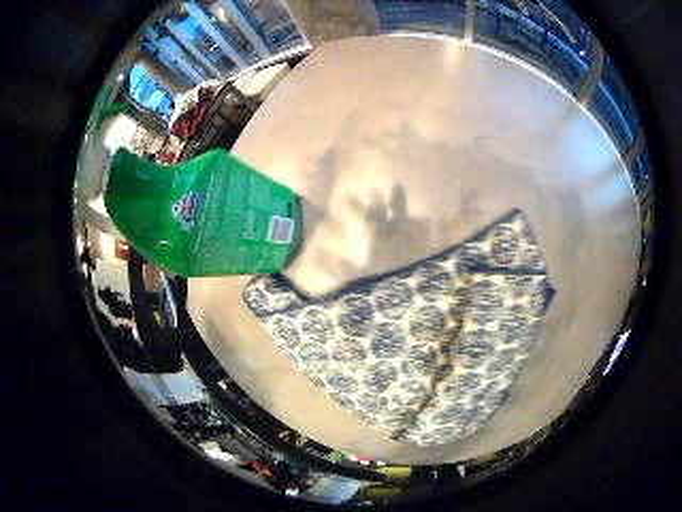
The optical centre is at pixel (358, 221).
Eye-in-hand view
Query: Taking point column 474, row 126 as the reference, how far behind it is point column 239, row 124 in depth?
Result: About 128.7 cm.
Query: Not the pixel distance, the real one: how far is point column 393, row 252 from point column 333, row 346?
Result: About 11.4 cm.
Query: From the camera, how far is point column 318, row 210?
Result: About 19.9 cm.
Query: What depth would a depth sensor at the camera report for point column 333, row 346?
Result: About 12.6 cm.
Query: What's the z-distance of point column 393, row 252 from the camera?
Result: About 16.5 cm.
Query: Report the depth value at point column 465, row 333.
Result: About 10.5 cm.
